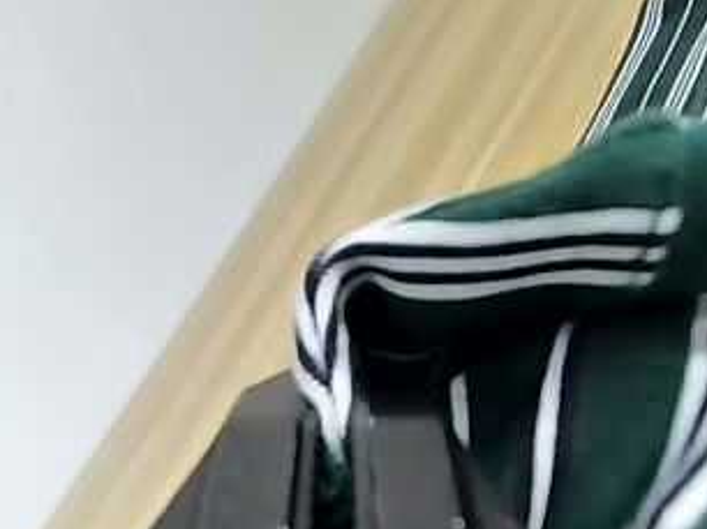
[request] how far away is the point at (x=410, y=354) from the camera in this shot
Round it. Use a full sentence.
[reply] The estimated depth of the point at (x=410, y=354) from the camera is 9 cm.
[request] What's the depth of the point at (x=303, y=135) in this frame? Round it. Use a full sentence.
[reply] Along the camera's viewing axis, the point at (x=303, y=135) is 70 cm out.
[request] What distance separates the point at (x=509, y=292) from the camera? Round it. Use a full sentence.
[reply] The picture puts the point at (x=509, y=292) at a depth of 9 cm.
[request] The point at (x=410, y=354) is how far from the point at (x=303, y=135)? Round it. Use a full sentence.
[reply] distance from the point at (x=303, y=135) to the point at (x=410, y=354) is roughly 63 cm
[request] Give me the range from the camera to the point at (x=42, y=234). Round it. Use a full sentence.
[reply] The distance between the lens and the point at (x=42, y=234) is 58 cm.
